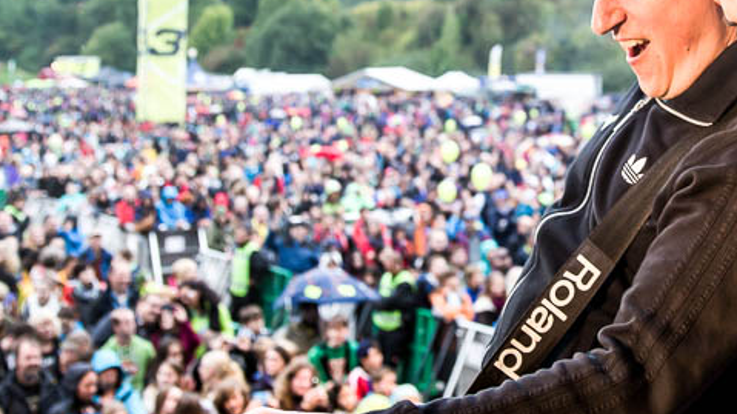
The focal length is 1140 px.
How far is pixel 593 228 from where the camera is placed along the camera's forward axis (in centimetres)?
163

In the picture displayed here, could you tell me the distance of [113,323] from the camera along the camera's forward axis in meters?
7.94

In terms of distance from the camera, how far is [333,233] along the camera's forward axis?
11.9 m

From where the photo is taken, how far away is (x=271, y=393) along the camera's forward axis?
689 centimetres

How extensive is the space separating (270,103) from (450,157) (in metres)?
16.4

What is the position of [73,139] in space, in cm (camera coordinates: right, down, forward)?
(-572, -130, 2263)

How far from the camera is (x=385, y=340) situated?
8514mm

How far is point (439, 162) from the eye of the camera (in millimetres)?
20221

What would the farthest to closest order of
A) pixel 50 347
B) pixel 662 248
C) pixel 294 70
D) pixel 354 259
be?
pixel 294 70
pixel 354 259
pixel 50 347
pixel 662 248

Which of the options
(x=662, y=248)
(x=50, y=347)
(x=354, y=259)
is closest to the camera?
(x=662, y=248)

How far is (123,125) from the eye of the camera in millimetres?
26283

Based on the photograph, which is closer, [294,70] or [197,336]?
[197,336]

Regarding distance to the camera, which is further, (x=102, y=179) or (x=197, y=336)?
(x=102, y=179)

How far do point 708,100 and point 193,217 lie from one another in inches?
503

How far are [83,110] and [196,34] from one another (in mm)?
19138

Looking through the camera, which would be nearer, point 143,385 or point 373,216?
point 143,385

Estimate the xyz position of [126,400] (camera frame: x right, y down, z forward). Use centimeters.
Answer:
(-141, 114, 677)

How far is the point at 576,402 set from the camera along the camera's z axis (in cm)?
133

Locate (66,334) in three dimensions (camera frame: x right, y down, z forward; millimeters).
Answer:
(-2013, 858, 7756)

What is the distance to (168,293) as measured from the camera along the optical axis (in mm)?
8860

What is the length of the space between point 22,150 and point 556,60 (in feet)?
80.2

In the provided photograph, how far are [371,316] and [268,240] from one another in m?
2.85

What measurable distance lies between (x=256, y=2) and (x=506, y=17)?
17.0m
